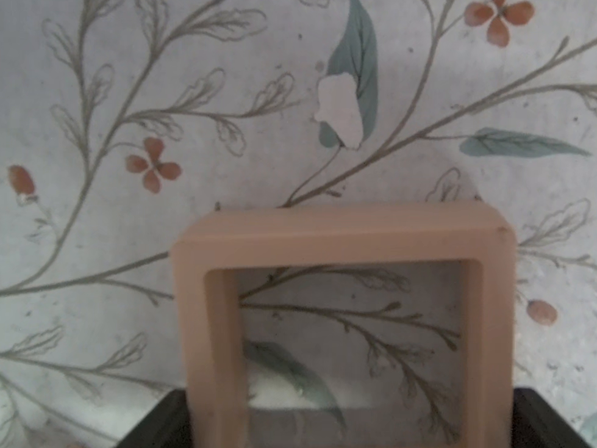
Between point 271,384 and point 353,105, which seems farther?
point 271,384

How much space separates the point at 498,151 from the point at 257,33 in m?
0.059

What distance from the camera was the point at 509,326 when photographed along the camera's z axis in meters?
0.079

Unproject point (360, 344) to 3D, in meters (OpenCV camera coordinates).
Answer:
(0.016, 0.027, 0.103)

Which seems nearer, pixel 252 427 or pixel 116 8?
pixel 116 8

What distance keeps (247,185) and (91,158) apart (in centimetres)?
3.7

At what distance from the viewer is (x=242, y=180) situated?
9.8 cm

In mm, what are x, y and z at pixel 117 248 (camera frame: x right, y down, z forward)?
(-42, 5, 108)

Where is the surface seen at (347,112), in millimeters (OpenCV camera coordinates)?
(11, -24, 90)

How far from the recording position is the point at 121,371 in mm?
116

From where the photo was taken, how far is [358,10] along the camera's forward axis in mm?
84

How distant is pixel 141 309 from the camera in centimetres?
11.1

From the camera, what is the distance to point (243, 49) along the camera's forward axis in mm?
91

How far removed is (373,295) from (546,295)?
41 mm

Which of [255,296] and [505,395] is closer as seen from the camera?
[505,395]

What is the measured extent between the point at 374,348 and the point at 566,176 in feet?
0.195

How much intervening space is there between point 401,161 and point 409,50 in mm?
23

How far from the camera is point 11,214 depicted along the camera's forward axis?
11.1cm

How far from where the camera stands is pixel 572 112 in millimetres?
81

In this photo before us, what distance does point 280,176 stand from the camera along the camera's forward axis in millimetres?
96

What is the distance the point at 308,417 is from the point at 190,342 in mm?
39
